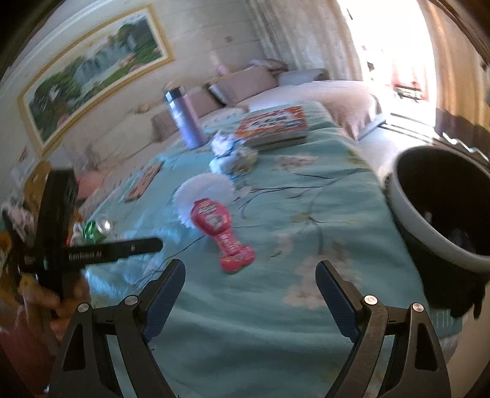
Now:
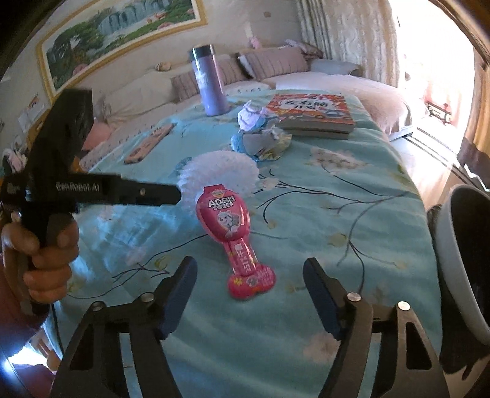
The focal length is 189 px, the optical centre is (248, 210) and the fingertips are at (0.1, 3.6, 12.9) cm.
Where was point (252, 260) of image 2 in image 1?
[236, 244]
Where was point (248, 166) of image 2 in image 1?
[223, 181]
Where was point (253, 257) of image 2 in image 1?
[236, 241]
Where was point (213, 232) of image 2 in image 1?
[205, 230]
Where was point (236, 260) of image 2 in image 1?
[224, 245]
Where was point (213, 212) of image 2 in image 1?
[202, 216]
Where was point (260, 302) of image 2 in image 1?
[246, 271]
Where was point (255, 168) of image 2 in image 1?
[230, 181]
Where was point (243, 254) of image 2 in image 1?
[229, 240]
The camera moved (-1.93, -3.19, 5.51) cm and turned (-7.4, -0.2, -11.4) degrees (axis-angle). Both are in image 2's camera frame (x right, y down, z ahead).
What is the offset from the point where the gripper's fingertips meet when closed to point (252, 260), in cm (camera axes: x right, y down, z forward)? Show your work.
Match in image 1: (236, 244)
Lens distortion: small
With the camera's turn undone = (236, 244) rotated by (7.4, 0.2, 11.4) degrees = (233, 216)
Disparity in y = 216 - 260 = -44 px
Pixels from centre = 216 - 210 = 6 px
Depth = (focal length × move down - pixels from centre × move ahead) / disparity = (189 × (-3.19) - 6 × 5.51) / (-44) = (-602.91 - 33.06) / (-44) = -635.97 / (-44) = 14.5 cm
Right of the camera ≈ 0.3 cm
Down from the camera ≈ 4.0 cm
Offset = (right, down, depth) - fingertips = (0.3, 4.0, 14.5) - (0.1, 3.6, 12.9) = (0.2, 0.4, 1.6) cm
Between the fingers? maybe
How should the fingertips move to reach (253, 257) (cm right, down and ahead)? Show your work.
Match in image 1: (236, 241)
Lens distortion: small
With the camera's turn undone = (236, 241) rotated by (7.4, 0.2, 11.4) degrees = (233, 214)
Disparity in y = 214 - 257 = -43 px
Pixels from centre = 214 - 210 = 4 px
Depth = (focal length × move down - pixels from centre × move ahead) / disparity = (189 × (-3.19) - 4 × 5.51) / (-43) = (-602.91 - 22.04) / (-43) = -624.95 / (-43) = 14.5 cm
Right of the camera = (x - centre x) × depth / focal length = (253 - 248) × 14.5 / 189 = 0.4 cm
Down from the camera = (y - centre y) × depth / focal length = (257 - 210) × 14.5 / 189 = 3.6 cm
Offset = (right, down, depth) - fingertips = (0.4, 3.6, 14.5) - (0.1, 3.6, 12.9) = (0.3, 0.0, 1.6) cm
Between the fingers? no
